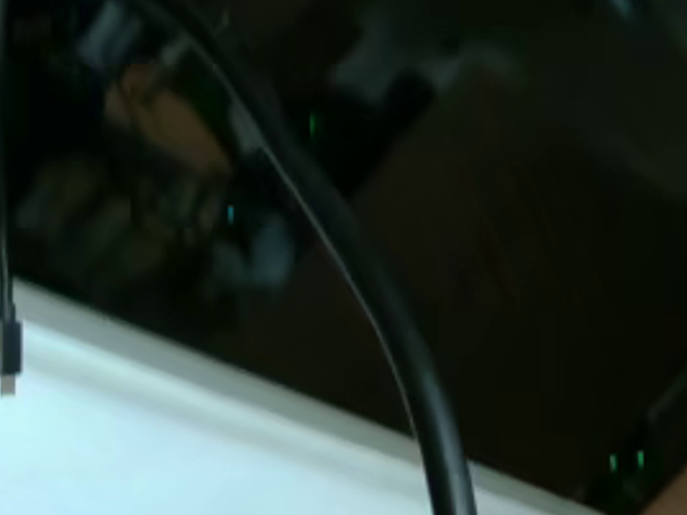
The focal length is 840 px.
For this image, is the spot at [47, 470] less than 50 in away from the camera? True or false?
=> True.
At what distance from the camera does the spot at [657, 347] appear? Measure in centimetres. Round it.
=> 108 cm.
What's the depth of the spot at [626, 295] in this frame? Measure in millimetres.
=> 1151 mm.
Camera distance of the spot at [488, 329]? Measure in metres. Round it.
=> 1.22 m.
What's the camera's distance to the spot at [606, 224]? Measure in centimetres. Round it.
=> 124 cm.
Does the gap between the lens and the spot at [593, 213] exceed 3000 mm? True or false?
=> False.
